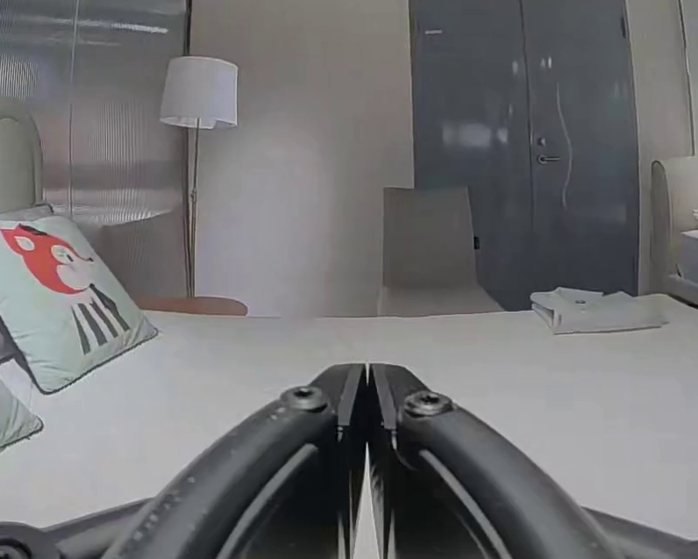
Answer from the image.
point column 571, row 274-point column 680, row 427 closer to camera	Point column 680, row 427.
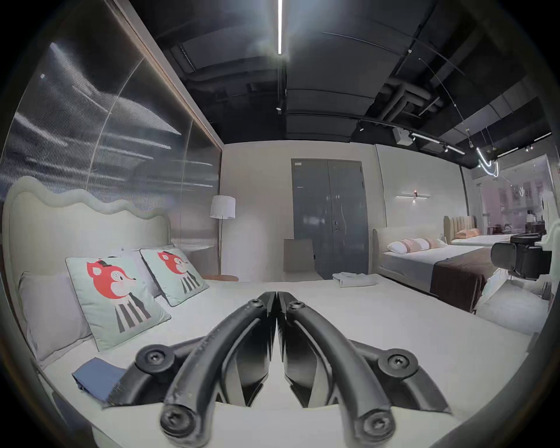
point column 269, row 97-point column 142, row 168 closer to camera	Point column 142, row 168.
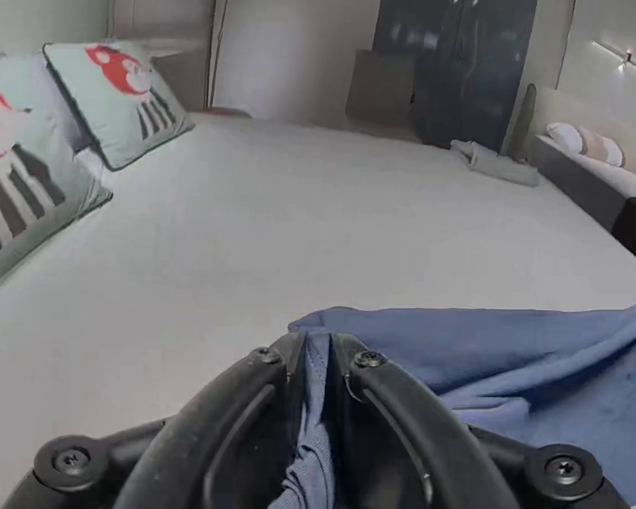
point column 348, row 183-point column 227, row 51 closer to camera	Point column 348, row 183.
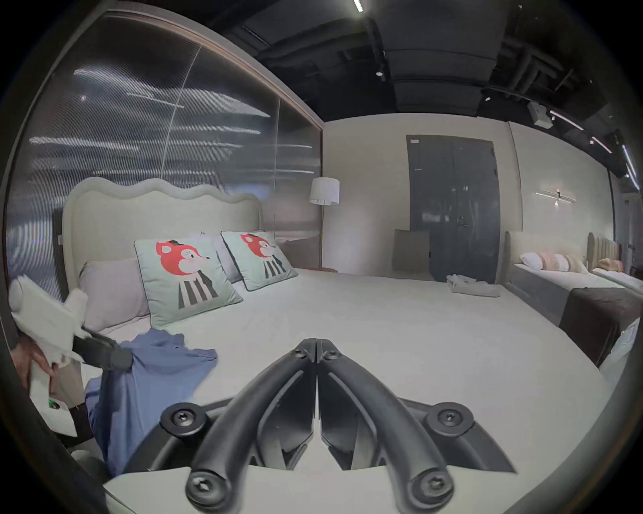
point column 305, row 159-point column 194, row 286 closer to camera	Point column 194, row 286.
